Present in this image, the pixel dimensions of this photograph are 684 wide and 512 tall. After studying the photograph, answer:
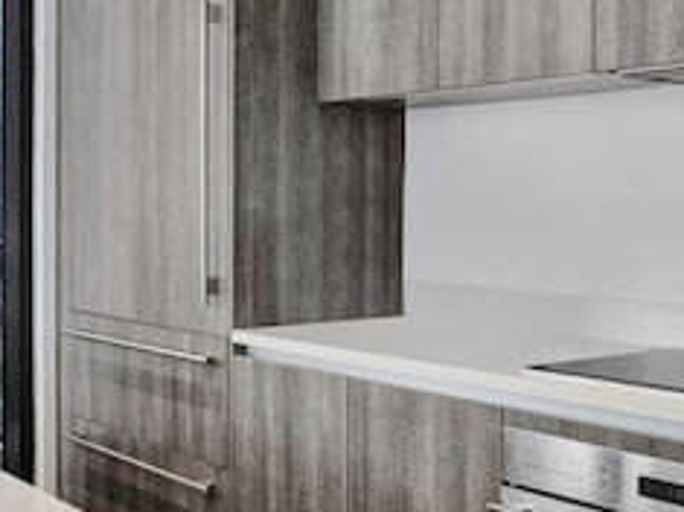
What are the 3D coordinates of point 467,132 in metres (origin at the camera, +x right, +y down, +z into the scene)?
(0.32, -0.32, 2.92)

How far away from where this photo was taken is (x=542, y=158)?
2764 millimetres

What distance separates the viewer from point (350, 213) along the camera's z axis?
3.01m

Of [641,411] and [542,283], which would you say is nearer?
[641,411]

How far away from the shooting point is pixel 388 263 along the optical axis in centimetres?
310

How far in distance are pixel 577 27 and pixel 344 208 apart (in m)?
0.92

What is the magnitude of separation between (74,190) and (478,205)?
4.10 feet

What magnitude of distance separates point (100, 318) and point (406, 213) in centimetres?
94

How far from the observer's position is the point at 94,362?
3.24 meters

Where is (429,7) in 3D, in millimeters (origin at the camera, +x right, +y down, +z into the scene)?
(196, -575, 2557)

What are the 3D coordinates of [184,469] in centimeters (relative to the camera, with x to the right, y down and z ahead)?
(-41, 55, 285)

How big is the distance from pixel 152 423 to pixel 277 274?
0.55 m

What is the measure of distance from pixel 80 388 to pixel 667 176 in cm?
179

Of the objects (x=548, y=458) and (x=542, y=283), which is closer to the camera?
(x=548, y=458)

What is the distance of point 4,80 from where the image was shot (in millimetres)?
3509

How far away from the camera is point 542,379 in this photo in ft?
6.44

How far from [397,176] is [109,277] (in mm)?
880

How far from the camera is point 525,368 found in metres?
2.10

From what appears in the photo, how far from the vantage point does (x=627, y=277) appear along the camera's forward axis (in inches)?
102

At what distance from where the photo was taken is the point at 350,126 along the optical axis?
3.00 m
